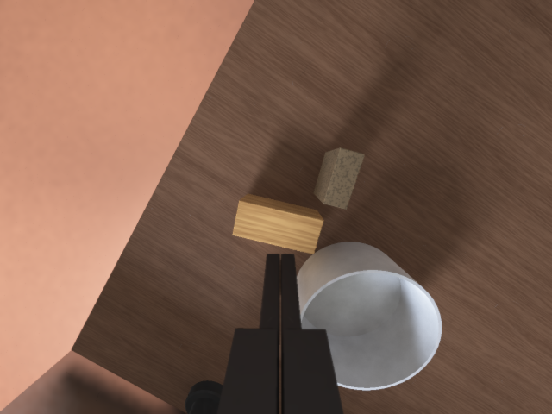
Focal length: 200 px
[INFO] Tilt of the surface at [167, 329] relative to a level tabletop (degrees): 0
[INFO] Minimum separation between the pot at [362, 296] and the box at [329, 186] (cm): 8
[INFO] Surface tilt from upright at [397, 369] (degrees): 0
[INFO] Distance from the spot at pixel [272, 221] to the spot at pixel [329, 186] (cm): 9
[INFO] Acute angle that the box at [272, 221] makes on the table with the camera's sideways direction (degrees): 13
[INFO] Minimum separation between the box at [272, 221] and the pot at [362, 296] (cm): 3
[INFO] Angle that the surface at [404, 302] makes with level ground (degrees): 89
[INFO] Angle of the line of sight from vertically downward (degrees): 12
